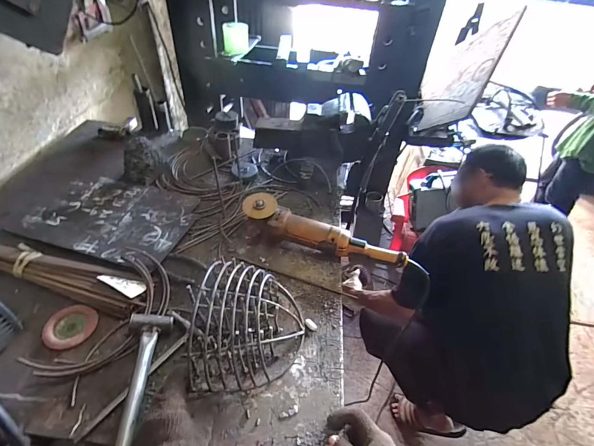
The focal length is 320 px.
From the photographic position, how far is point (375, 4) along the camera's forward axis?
1.303 meters

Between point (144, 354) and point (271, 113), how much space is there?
2.264 meters

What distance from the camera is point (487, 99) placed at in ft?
5.077

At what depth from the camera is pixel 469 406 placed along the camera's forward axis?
90.4 cm

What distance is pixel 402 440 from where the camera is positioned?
124.6cm

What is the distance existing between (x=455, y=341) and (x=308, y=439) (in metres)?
0.654

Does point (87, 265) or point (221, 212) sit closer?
point (87, 265)

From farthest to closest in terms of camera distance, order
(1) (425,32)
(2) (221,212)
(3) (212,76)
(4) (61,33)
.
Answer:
(3) (212,76), (1) (425,32), (2) (221,212), (4) (61,33)

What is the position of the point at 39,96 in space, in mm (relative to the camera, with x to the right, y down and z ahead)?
(-789, -386, 949)

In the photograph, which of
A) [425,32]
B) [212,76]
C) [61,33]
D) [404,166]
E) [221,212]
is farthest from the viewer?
[404,166]

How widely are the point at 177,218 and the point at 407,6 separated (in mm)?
1228

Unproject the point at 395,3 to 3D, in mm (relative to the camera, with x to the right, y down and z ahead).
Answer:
(394, -882, 1273)

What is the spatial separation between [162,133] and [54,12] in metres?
0.588

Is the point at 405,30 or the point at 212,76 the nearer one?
the point at 405,30

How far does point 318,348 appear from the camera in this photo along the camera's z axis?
22.36 inches

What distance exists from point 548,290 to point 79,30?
1628mm

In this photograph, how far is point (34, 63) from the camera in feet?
3.017

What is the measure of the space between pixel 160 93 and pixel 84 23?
2.150 feet

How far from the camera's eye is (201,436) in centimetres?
42.1

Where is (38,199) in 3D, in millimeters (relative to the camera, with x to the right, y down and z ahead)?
(-646, -59, 776)

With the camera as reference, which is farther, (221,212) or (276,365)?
(221,212)

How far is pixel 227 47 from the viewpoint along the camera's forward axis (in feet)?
4.943

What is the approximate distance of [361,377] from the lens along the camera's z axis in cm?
136.7
